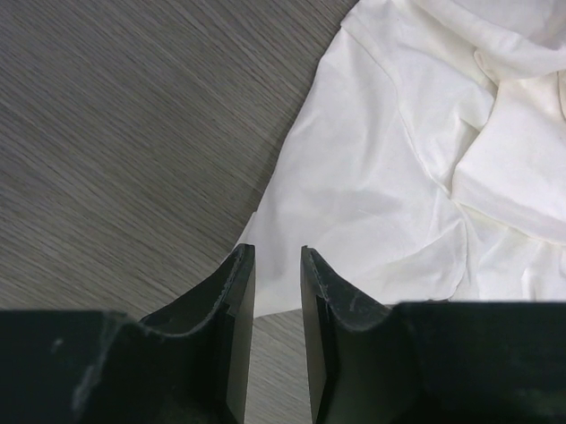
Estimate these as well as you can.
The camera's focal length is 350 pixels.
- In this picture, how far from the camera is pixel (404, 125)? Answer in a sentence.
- The image puts pixel (404, 125) at a depth of 23.4 cm.
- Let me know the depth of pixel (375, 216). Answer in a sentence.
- Pixel (375, 216) lies at roughly 23.3 cm from the camera.
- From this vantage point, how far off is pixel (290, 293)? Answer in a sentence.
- Pixel (290, 293) appears at a camera distance of 22.2 cm.
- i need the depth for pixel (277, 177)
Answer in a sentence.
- Pixel (277, 177) lies at roughly 21.8 cm from the camera.
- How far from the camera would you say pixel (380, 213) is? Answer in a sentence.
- The camera is separated from pixel (380, 213) by 23.5 cm.
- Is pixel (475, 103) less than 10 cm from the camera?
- no
